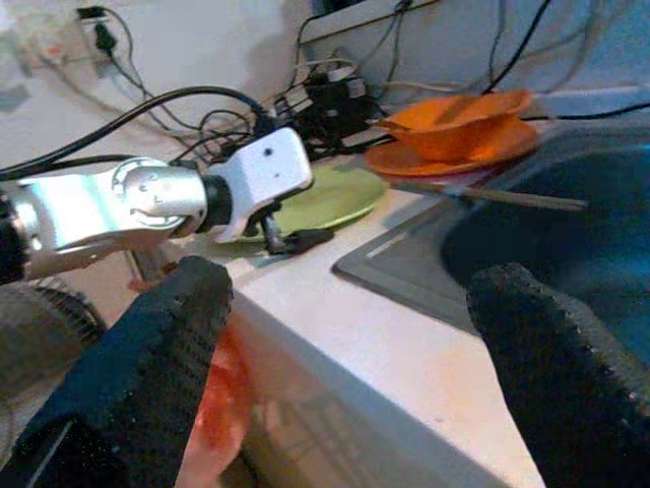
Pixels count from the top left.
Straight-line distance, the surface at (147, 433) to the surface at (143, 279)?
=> 29.5 in
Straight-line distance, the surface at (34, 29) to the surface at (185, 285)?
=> 32.1 in
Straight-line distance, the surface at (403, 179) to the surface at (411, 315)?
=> 10.8 in
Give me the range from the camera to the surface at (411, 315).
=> 10.5 in
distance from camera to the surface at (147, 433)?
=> 2.4 in
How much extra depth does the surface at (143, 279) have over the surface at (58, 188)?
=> 19.5 in
